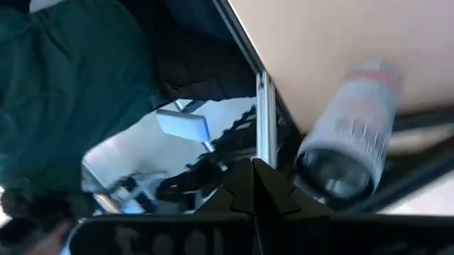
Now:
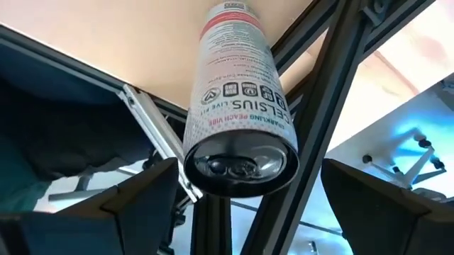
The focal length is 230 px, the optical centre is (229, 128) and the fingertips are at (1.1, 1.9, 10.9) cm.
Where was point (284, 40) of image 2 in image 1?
[410, 115]
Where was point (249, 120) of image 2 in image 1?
[358, 154]
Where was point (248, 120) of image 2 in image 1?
[358, 154]
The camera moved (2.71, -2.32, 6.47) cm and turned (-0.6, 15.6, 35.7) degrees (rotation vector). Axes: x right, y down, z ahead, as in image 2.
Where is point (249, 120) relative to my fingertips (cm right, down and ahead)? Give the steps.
In image 1: (358, 154)
Lens distortion: small
Without the rotation = (358, 154) rotated by (0.6, -15.6, -35.7) degrees = (280, 95)
Shift in x = 280 − 249 = 31 px
Pixels from centre = 280 − 229 = 51 px
Depth = (focal length × move right − pixels from centre × move ahead) / shift = (230 × 2.71 − 51 × 6.47) / 31 = (623.3 − 329.97) / 31 = 293.33 / 31 = 9.5 cm
Right of the camera = (x − centre x) × depth / focal length = (249 − 229) × 9.5 / 230 = 0.8 cm
Down from the camera = (y − centre y) × depth / focal length = (120 − 128) × 9.5 / 230 = -0.3 cm
From the fingertips = (right, down, depth) − fingertips = (0.8, -0.3, 9.5) − (1.1, 1.9, 10.9) = (-0.3, -2.2, -1.4) cm
Between the fingers? no
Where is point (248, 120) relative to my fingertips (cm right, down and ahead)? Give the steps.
In image 1: (358, 154)
Lens distortion: small
Without the rotation = (358, 154) rotated by (0.6, -15.6, -35.7) degrees = (280, 95)
Shift in x = 280 − 248 = 32 px
Pixels from centre = 280 − 229 = 51 px
Depth = (focal length × move right − pixels from centre × move ahead) / shift = (230 × 2.71 − 51 × 6.47) / 32 = (623.3 − 329.97) / 32 = 293.33 / 32 = 9.2 cm
Right of the camera = (x − centre x) × depth / focal length = (248 − 229) × 9.2 / 230 = 0.8 cm
Down from the camera = (y − centre y) × depth / focal length = (120 − 128) × 9.2 / 230 = -0.3 cm
From the fingertips = (right, down, depth) − fingertips = (0.8, -0.3, 9.2) − (1.1, 1.9, 10.9) = (-0.3, -2.2, -1.7) cm
Between the fingers? no
